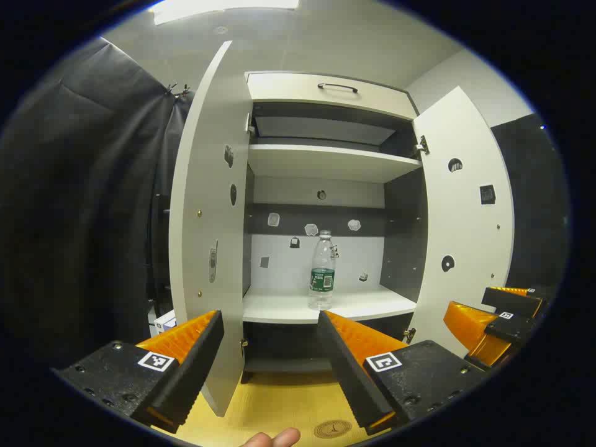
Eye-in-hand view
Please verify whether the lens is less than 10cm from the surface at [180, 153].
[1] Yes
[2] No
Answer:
2
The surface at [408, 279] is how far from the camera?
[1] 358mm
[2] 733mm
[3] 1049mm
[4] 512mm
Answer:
4
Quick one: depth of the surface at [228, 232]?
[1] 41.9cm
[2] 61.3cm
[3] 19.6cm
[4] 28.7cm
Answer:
4
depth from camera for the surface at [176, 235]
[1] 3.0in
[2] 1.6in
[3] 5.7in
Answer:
3
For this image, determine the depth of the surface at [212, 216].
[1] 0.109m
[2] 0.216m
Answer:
2
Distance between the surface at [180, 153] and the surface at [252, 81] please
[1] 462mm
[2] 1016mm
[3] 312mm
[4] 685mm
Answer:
1
